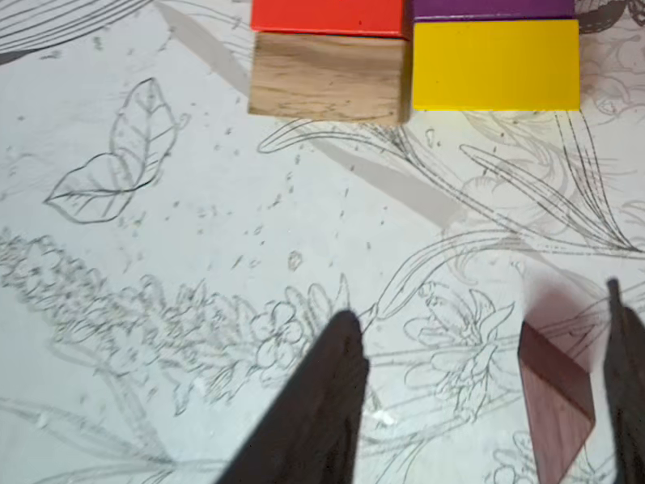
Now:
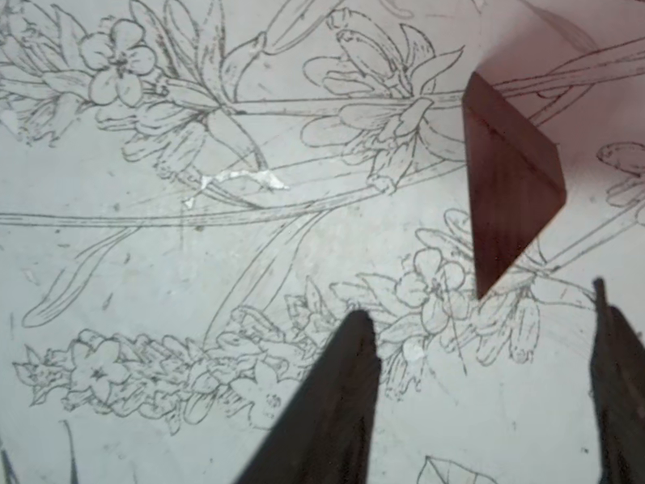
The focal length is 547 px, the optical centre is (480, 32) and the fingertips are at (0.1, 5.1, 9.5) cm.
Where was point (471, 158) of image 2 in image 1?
[526, 390]
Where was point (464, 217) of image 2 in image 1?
[527, 437]
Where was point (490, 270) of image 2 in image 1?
[549, 481]
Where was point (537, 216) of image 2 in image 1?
[577, 437]
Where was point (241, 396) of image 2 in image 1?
out of view
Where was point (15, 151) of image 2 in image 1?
[202, 410]
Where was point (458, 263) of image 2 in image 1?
[527, 477]
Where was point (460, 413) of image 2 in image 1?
out of view
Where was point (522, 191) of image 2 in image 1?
[564, 418]
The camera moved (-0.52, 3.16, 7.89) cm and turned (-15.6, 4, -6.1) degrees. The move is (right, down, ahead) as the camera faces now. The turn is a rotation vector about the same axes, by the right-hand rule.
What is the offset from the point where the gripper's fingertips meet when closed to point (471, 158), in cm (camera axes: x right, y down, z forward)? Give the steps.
In image 1: (526, 390)
Lens distortion: small, but non-square pixels can throw off triangulation
Depth by eye: about 11.2 cm
Right of the camera: about -0.2 cm
Down from the camera: about 2.4 cm
Offset = (right, down, depth) - fingertips = (-0.2, 2.4, 11.2) - (0.1, 5.1, 9.5) = (-0.3, -2.7, 1.7) cm
Between the fingers? no
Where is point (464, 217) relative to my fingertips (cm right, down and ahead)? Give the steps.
In image 1: (527, 437)
Lens distortion: small, but non-square pixels can throw off triangulation
Depth by eye: about 14.6 cm
Right of the camera: about -0.4 cm
Down from the camera: about 4.6 cm
Offset = (right, down, depth) - fingertips = (-0.4, 4.6, 14.6) - (0.1, 5.1, 9.5) = (-0.5, -0.5, 5.1) cm
Between the fingers? no
